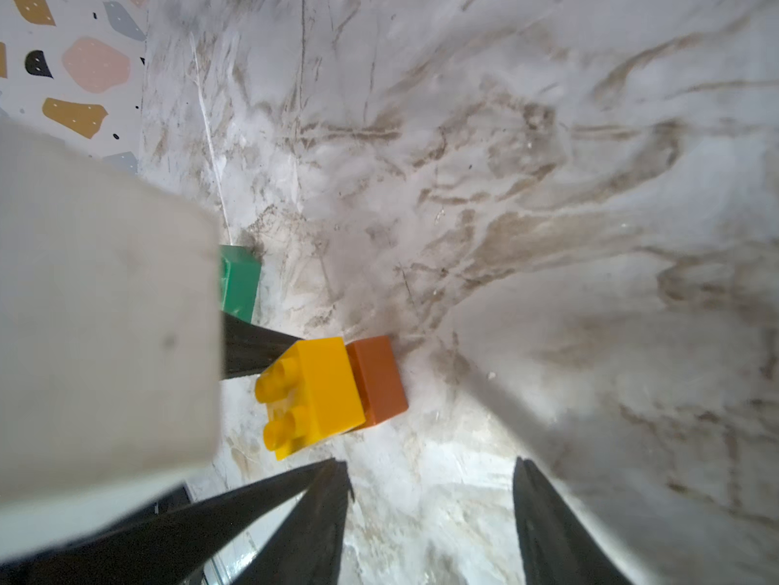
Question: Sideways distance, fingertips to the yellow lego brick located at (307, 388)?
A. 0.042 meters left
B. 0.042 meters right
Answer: A. 0.042 meters left

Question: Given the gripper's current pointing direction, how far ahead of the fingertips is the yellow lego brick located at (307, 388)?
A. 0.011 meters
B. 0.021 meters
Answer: B. 0.021 meters

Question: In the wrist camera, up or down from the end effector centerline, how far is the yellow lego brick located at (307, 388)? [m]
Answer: 0.012 meters up

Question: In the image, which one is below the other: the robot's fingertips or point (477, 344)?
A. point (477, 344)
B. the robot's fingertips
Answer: B. the robot's fingertips

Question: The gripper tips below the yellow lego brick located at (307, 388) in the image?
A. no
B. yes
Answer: B. yes

